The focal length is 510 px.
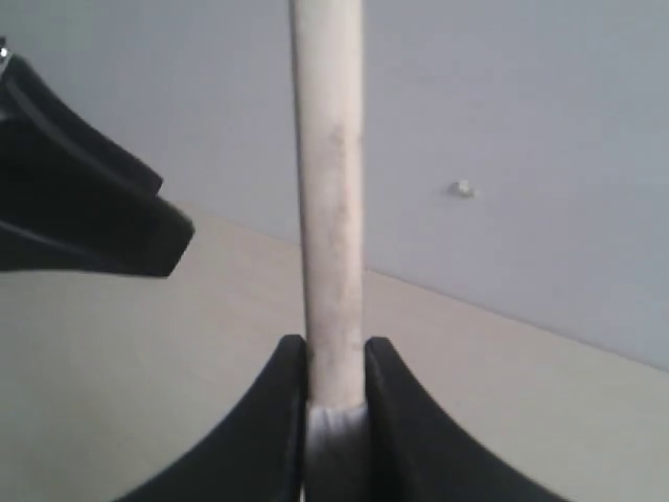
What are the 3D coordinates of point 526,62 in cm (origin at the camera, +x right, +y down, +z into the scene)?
(13.1, -11.5, 35.3)

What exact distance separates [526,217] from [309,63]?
0.385m

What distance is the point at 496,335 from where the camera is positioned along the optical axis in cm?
47.6

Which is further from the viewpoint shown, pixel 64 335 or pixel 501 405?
pixel 64 335

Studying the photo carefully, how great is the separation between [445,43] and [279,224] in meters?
0.333

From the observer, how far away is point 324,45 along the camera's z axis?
0.234ft

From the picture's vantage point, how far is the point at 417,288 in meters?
0.547

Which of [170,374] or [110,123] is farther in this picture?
[110,123]

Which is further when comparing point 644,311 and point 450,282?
point 450,282

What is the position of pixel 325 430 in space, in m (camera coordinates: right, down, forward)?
(-0.001, 0.034, 0.088)

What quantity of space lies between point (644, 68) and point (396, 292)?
0.311 meters

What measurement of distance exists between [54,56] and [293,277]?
519mm

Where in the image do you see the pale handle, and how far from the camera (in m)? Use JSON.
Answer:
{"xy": [329, 210], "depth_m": 0.078}

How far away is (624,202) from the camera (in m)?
0.363

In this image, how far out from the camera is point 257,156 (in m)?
0.601

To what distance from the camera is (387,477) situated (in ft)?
0.263

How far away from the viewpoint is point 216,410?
1.482 ft

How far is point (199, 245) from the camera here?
2.262 ft
